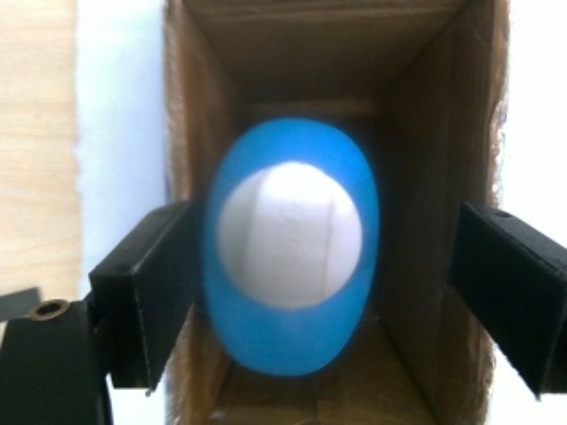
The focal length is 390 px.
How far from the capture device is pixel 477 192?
11.7cm

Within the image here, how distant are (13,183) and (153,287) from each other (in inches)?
12.01

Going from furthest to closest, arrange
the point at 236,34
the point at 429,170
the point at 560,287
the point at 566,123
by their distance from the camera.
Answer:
the point at 566,123
the point at 429,170
the point at 236,34
the point at 560,287

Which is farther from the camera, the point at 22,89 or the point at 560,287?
the point at 22,89

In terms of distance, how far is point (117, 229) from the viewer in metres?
0.292

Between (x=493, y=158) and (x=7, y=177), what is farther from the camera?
(x=7, y=177)

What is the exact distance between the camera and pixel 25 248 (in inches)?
12.17

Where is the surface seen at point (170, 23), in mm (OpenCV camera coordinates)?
(-34, -57, 116)

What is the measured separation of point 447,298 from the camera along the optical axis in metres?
0.137

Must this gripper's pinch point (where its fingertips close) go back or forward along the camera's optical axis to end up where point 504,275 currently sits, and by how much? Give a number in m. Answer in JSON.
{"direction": "back", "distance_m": 0.033}

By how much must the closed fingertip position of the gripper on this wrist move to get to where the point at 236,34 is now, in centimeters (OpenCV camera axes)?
(-2.8, -7.4, 3.0)

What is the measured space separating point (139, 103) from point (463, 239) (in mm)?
260

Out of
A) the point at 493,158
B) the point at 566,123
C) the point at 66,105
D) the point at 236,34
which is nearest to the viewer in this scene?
the point at 493,158

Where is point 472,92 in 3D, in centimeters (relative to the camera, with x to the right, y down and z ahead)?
(6.3, -4.0, 12.6)

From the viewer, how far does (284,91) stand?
234 millimetres

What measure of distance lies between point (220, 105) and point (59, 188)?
0.656 ft

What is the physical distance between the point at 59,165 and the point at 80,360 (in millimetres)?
295

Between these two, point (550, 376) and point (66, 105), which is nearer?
point (550, 376)

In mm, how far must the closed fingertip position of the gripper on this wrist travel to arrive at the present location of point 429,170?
77

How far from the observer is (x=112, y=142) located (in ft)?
0.949

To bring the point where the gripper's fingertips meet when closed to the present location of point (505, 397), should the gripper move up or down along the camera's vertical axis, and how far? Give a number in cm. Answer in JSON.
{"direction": "down", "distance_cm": 12.9}

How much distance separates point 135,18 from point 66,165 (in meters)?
0.125

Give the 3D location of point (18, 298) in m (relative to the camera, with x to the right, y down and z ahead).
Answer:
(-0.215, 0.070, 0.312)

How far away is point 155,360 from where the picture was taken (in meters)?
0.073

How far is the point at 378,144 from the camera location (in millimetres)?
253

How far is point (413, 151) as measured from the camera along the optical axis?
185 millimetres

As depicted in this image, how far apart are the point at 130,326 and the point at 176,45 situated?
3.40 inches
